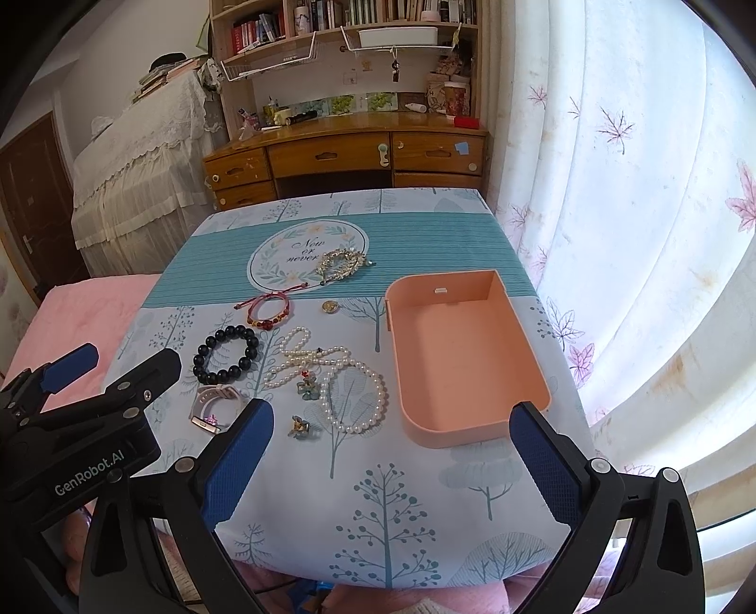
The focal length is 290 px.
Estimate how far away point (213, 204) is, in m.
1.155
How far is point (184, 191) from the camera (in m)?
0.978
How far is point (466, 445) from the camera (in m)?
0.239
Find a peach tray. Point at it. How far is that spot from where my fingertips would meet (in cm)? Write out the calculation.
Where the fingertips would meet: pixel (392, 404), depth ~ 12.9 cm
Peach tray: pixel (466, 361), depth ~ 29.7 cm
Ahead = object depth - fingertip depth = 29.7 - 12.9 = 16.8 cm
Right of the fingertips ~ 7.9 cm
Down from the fingertips ~ 0.2 cm
Straight-line distance = sqrt(ahead**2 + right**2 + down**2) = sqrt(16.8**2 + 7.9**2 + 0.2**2) = 18.6 cm
